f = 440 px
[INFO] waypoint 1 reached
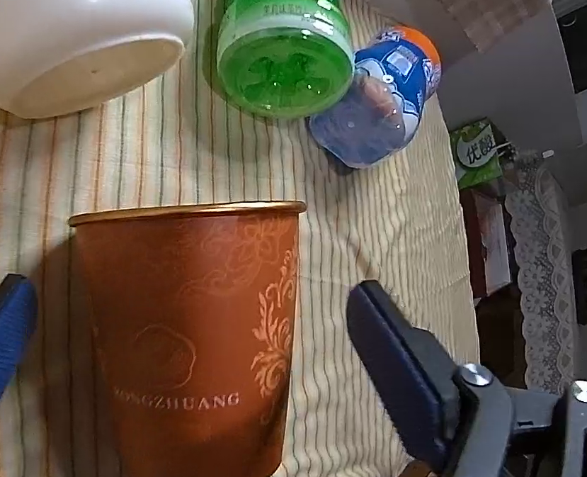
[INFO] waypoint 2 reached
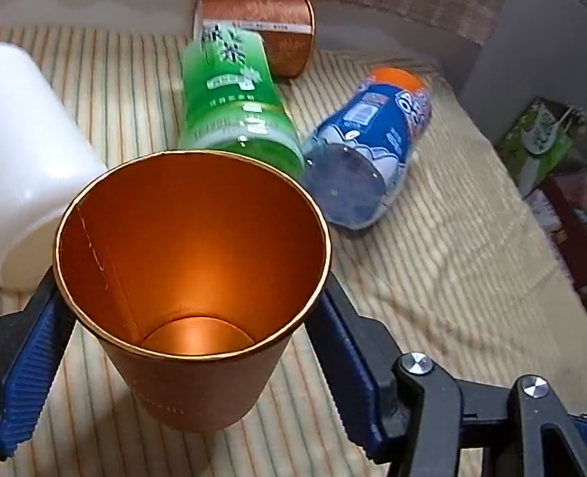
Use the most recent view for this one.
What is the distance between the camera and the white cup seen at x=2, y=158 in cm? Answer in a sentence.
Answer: I'd say 13.1 centimetres.
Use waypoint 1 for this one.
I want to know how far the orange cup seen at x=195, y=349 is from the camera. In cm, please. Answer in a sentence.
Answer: Its depth is about 10.2 centimetres.
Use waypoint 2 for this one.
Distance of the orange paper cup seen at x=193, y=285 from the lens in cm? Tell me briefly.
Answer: Depth: 15.8 centimetres.
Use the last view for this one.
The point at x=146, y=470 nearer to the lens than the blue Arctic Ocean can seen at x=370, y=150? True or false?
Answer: true
